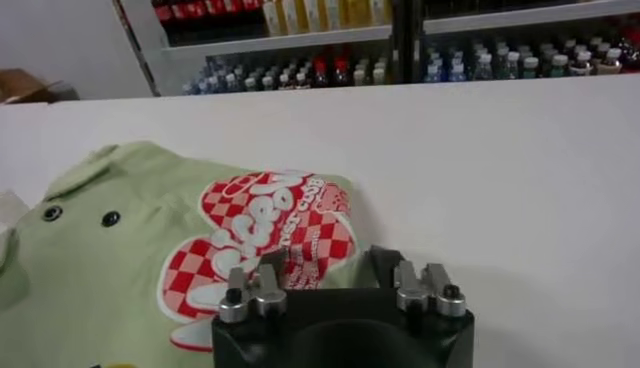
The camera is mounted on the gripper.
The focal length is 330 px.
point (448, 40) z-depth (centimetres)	122.7
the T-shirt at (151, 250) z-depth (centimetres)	25.3
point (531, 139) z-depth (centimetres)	30.8
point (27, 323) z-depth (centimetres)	22.9
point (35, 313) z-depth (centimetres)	23.3
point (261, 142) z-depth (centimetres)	38.1
